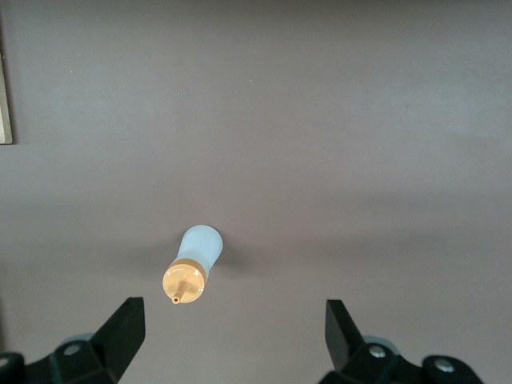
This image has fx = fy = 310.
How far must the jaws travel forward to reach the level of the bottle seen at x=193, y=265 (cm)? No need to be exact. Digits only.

22

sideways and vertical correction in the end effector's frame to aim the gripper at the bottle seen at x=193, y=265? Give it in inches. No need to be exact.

3 left, then 2 down

